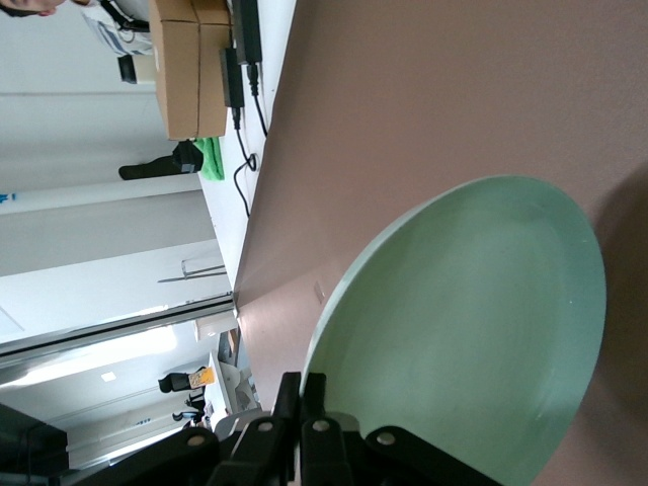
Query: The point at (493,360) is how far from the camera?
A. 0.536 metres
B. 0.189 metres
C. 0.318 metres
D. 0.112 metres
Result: B.
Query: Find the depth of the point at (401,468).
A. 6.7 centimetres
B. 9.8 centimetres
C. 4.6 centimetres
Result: B.
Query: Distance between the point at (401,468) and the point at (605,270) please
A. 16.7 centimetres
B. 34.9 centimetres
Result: A.
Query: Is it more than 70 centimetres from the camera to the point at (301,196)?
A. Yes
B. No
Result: B.
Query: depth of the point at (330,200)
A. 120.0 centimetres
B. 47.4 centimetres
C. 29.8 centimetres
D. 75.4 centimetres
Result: B.
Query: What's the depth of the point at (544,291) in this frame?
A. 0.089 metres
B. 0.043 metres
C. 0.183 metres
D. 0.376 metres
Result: C.
